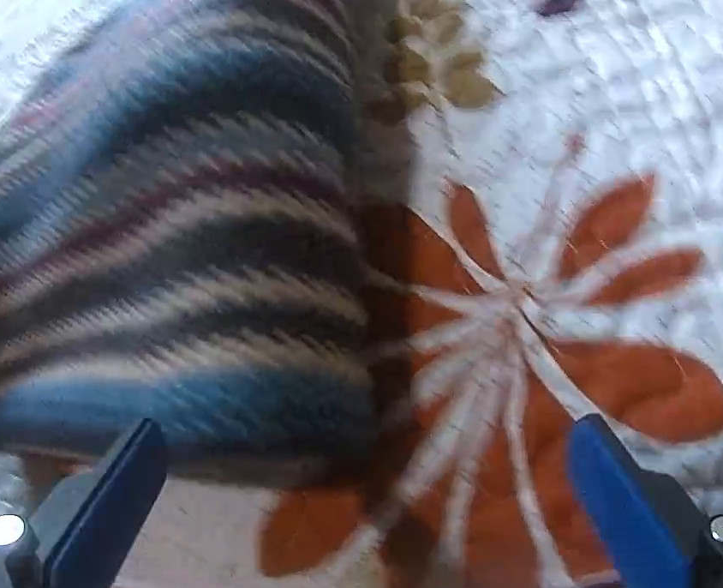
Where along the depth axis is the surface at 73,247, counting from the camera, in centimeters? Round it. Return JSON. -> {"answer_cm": 20}
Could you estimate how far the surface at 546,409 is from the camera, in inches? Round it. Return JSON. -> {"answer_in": 6}
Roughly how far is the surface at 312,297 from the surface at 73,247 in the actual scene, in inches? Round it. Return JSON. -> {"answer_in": 5}
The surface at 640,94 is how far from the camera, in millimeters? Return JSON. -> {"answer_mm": 177}
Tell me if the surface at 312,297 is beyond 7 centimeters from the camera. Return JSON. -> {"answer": true}
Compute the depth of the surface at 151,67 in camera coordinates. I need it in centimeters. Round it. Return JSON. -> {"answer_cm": 18}
